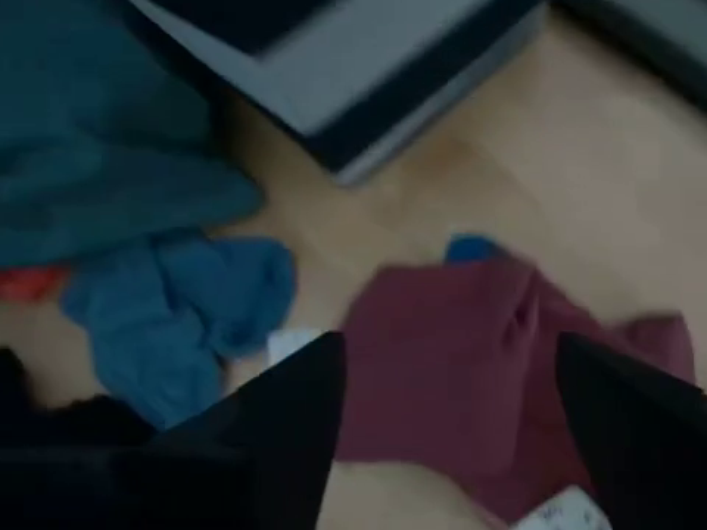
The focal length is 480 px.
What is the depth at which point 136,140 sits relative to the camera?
0.287m

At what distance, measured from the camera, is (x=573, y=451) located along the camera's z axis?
0.255m

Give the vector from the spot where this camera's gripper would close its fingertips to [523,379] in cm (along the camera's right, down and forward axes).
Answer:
(7.5, 4.7, 15.7)

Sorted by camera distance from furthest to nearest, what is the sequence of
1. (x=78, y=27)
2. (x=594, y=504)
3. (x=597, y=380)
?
1. (x=78, y=27)
2. (x=594, y=504)
3. (x=597, y=380)

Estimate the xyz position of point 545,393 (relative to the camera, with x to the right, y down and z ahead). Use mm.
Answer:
(112, 75, 267)

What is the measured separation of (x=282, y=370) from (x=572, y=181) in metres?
0.294

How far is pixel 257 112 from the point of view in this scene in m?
0.374

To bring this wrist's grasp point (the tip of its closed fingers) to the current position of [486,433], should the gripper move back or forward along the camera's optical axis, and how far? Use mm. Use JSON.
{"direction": "forward", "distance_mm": 147}

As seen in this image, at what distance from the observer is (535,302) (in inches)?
10.75

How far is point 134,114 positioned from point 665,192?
337mm

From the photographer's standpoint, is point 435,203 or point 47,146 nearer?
point 47,146

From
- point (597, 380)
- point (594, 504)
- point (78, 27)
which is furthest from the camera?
point (78, 27)

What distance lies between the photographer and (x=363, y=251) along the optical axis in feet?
1.083

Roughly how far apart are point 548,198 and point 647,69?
0.417 feet

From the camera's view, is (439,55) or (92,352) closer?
(439,55)

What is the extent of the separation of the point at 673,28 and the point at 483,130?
0.505 ft

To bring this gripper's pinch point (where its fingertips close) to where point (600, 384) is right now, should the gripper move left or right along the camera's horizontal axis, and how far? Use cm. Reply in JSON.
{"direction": "right", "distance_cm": 2.1}

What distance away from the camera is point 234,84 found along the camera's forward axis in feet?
0.934

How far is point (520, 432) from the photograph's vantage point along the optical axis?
0.864 ft

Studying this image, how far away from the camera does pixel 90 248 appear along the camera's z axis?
0.324m

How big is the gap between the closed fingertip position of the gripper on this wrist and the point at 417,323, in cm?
18.1

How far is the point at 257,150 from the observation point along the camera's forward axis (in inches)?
14.35

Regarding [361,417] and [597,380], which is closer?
[597,380]

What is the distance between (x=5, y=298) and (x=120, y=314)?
0.100 m

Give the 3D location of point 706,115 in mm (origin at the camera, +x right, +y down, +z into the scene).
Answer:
(250, -106, 309)

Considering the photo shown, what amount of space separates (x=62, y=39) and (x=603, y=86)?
350mm

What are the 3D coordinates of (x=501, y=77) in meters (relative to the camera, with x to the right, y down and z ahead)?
(0.111, -0.140, 0.345)
